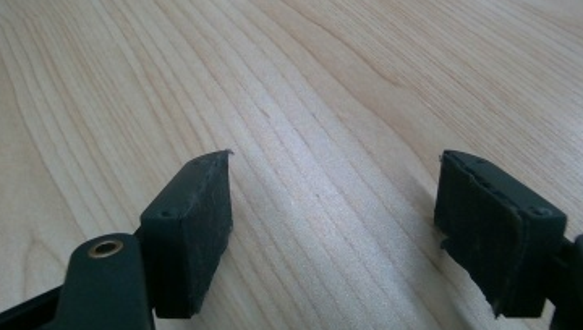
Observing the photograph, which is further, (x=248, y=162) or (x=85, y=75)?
(x=85, y=75)

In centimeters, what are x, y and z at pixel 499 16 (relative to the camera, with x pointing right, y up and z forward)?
(9.1, 6.5, 14.8)

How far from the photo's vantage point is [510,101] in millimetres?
125

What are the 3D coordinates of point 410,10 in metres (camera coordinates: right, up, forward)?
(0.053, 0.068, 0.151)

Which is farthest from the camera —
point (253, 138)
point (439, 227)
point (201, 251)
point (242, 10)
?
point (242, 10)

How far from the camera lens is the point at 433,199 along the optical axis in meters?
0.11

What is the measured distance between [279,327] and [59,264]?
0.215 ft

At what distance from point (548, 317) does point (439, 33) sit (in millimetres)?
111

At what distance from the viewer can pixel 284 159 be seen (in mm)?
117

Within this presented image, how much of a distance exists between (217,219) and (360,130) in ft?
0.20

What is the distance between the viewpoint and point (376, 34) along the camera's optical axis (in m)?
0.14

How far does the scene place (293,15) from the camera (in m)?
0.15

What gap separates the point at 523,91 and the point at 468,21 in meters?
0.04

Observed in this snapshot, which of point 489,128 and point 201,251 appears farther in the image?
point 489,128

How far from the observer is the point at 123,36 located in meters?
0.15

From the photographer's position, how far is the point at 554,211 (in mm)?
60

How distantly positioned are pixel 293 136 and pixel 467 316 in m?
0.07

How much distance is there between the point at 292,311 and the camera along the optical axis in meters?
0.10

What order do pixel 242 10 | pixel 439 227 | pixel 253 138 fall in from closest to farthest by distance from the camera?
pixel 439 227
pixel 253 138
pixel 242 10

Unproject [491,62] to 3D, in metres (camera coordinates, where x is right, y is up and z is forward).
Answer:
(0.080, 0.041, 0.135)

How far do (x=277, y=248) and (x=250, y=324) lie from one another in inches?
0.83

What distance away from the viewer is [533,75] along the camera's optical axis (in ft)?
0.43
